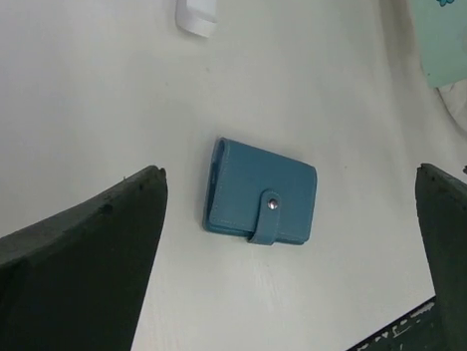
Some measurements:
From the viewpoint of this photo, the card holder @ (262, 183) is 37.1 centimetres away.
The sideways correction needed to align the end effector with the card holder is 2.5 centimetres left.
